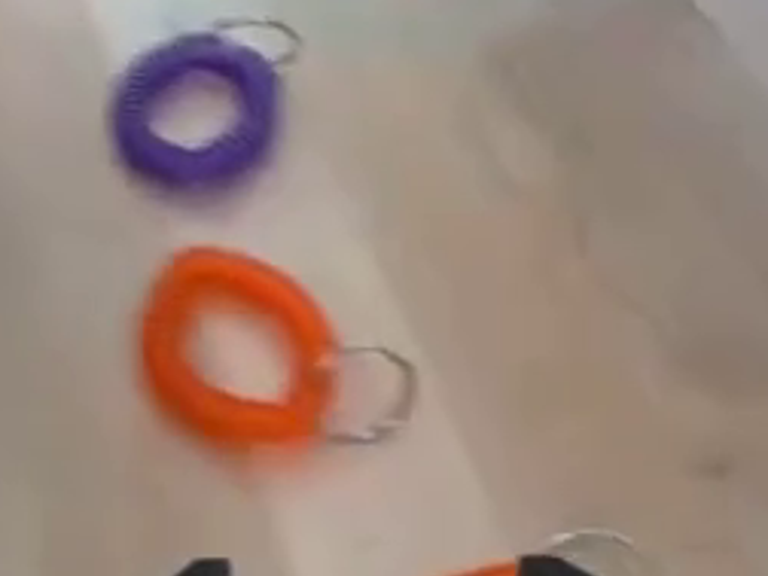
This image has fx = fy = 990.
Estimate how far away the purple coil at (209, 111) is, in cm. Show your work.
Physical size ~ 4.4 cm
Edge pixels: (111, 111), (275, 111)
Size in pixels = 275 - 111 = 164 px
Depth = focal length * physical size / size in pixels = 990 * 4.4 / 164 = 26.6 cm
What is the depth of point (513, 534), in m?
0.21
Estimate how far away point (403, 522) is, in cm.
20.9
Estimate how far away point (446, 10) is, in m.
0.30
